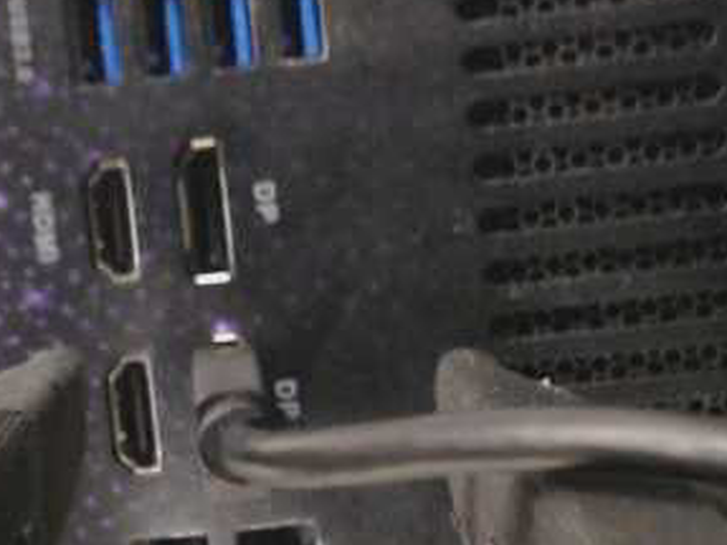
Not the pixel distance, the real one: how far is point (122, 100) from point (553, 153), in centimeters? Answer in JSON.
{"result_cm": 5.1}

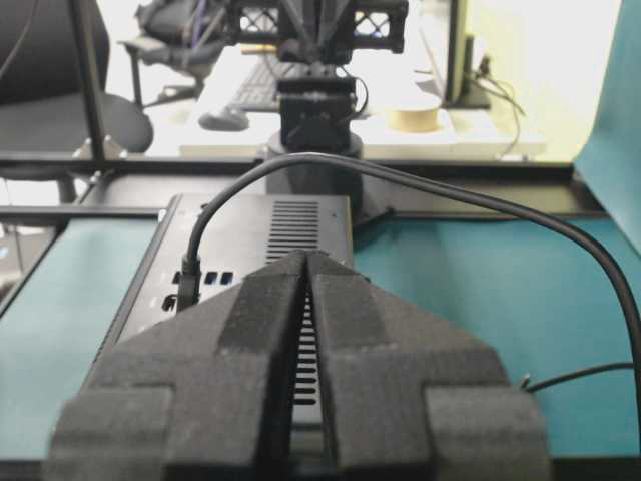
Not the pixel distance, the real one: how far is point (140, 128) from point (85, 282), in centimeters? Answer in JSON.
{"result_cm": 88.8}

